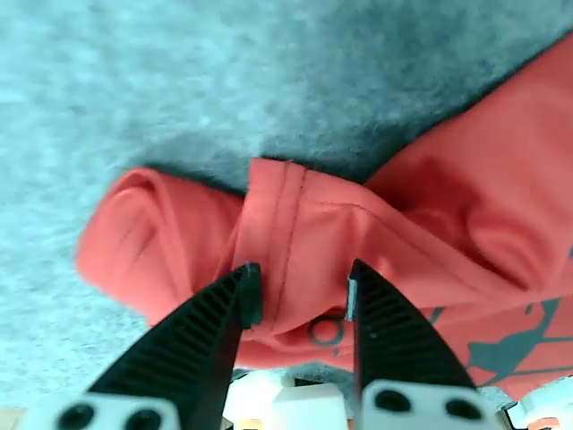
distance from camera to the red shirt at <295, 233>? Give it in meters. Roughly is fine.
Close to 0.14 meters.
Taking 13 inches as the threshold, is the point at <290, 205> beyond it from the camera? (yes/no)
No
